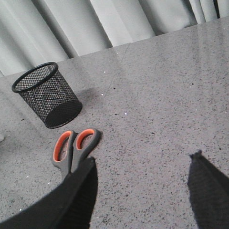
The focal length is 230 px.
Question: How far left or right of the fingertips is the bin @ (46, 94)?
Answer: Approximately 17.1 centimeters left.

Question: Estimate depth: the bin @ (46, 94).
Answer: Its depth is about 41.9 centimeters.

